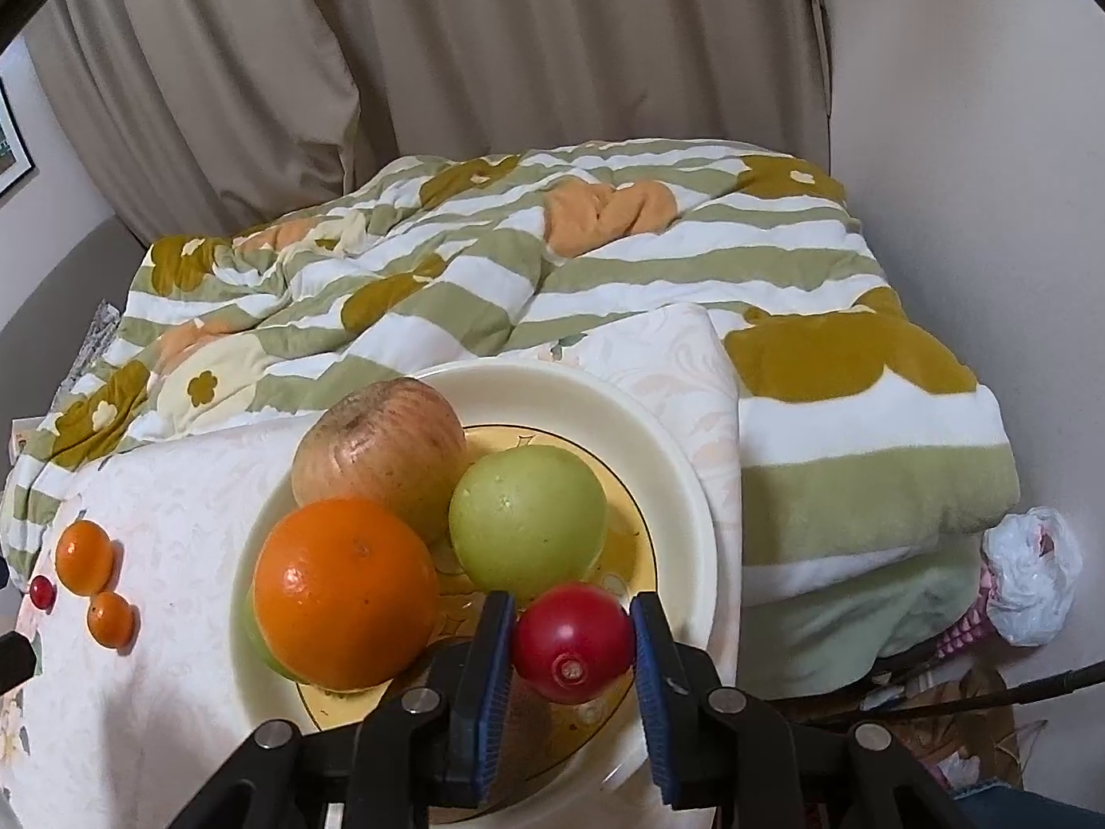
**Question:** Need the farther of the red fruit and the bowl from the camera.
**Answer:** I think the bowl.

**Question:** What's the grasp width for the red fruit? (in inches)
**Answer:** It's about 1.1 inches across.

**Question:** Straight-line distance, the bowl at (655, 488) to the red fruit at (572, 643)? (in inches)
**Answer:** Approximately 3.4 inches.

